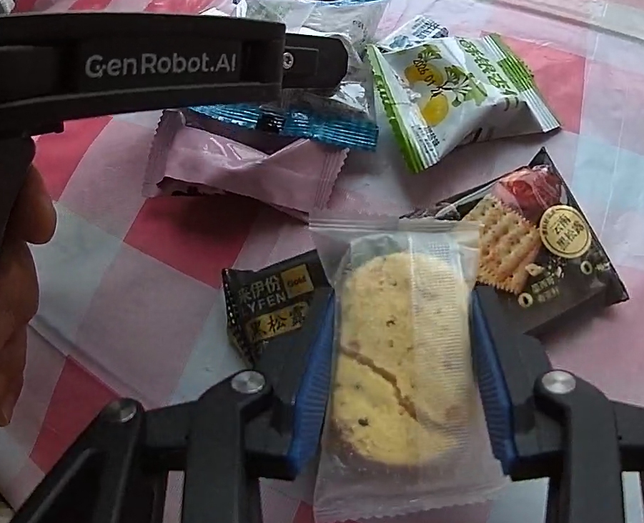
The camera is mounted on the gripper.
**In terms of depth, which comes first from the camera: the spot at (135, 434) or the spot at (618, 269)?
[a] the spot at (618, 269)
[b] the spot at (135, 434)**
b

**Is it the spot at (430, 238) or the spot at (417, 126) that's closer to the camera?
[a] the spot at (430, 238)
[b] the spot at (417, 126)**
a

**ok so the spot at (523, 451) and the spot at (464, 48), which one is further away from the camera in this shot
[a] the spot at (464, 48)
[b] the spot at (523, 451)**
a

